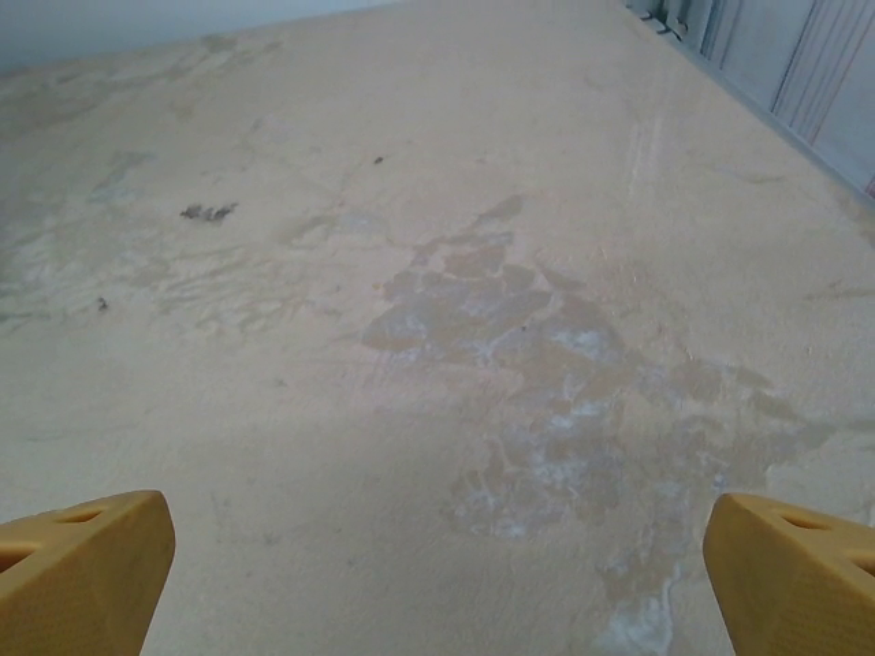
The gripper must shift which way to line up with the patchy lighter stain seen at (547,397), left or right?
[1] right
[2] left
[1]
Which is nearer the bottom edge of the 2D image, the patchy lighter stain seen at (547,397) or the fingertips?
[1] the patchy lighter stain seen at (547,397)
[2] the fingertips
[2]
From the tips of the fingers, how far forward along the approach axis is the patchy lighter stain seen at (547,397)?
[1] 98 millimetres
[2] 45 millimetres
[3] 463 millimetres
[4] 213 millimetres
[1]
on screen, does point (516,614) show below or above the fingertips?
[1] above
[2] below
[2]
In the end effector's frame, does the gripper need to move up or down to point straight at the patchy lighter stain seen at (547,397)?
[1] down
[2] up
[1]
